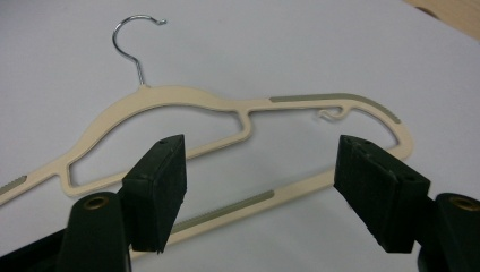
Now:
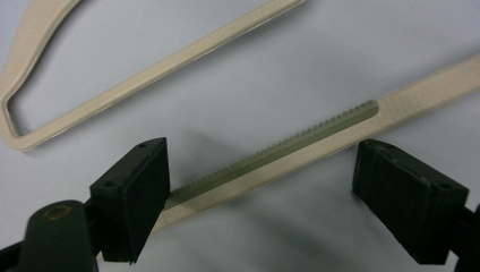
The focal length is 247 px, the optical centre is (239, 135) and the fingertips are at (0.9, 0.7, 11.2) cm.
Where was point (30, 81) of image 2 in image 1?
[87, 155]
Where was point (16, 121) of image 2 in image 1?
[71, 178]
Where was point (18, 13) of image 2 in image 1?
[92, 115]
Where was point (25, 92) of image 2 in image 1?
[81, 161]
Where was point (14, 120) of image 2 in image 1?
[70, 177]
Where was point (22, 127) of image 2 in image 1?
[74, 182]
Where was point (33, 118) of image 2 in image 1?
[82, 177]
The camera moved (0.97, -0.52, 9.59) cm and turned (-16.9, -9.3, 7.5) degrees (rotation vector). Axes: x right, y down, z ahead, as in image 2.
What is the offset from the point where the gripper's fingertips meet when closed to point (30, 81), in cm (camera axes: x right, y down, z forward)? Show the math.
Same point in image 1: (87, 155)
Lens distortion: small
Corrected for the turn = (87, 155) rotated by (16.9, 9.3, -7.5) degrees = (136, 99)
Parallax in x = 136 - 30 = 106 px
Pixels from centre = 136 - 239 = -103 px
Depth = (focal length × move right - pixels from centre × move ahead) / parallax = (247 × 0.97 - (-103) × 9.59) / 106 = (239.59 - (-987.77)) / 106 = 1227.36 / 106 = 11.6 cm
Right of the camera ≈ -10.0 cm
Down from the camera ≈ -2.6 cm
Offset = (right, down, depth) - fingertips = (-10.0, -2.6, 11.6) - (0.9, 0.7, 11.2) = (-10.9, -3.3, 0.4) cm
Would closing now pinch that exact spot? no
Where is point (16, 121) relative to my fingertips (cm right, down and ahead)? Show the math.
Same point in image 1: (71, 178)
Lens distortion: small
Corrected for the turn = (71, 178) rotated by (16.9, 9.3, -7.5) degrees = (128, 121)
Parallax in x = 128 - 16 = 112 px
Pixels from centre = 128 - 239 = -111 px
Depth = (focal length × move right - pixels from centre × move ahead) / parallax = (247 × 0.97 - (-111) × 9.59) / 112 = (239.59 - (-1064.49)) / 112 = 1304.08 / 112 = 11.6 cm
Right of the camera = (x - centre x) × depth / focal length = (16 - 239) × 11.6 / 247 = -10.5 cm
Down from the camera = (y - centre y) × depth / focal length = (121 - 135) × 11.6 / 247 = -0.7 cm
Offset = (right, down, depth) - fingertips = (-10.5, -0.7, 11.6) - (0.9, 0.7, 11.2) = (-11.4, -1.4, 0.4) cm
Would closing now pinch that exact spot? no
